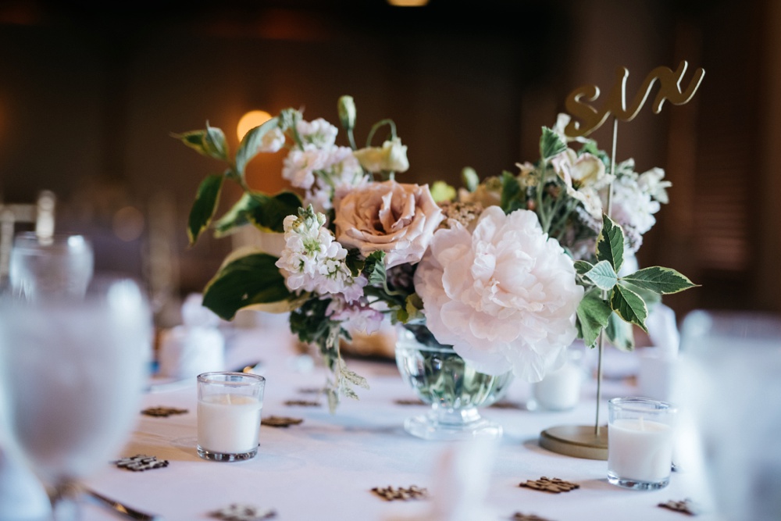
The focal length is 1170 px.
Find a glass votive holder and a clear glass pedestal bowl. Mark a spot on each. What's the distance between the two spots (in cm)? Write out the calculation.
Glass votive holder: pixel (640, 442), depth ≈ 83.9 cm
Clear glass pedestal bowl: pixel (446, 388), depth ≈ 96.2 cm
Offset across the image ≈ 13.5 cm
Depth offset = 96.2 − 83.9 = 12.3 cm
Straight-line distance = √(offset across the image² + depth offset²) = √(13.5² + 12.3²) = 18.3 cm
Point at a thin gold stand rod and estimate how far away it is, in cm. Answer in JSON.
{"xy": [605, 293], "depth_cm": 90.7}
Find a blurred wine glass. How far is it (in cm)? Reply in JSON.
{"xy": [50, 265], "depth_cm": 104.3}
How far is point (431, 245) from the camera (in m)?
0.892
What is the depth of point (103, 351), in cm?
65.4
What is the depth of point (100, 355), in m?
0.654
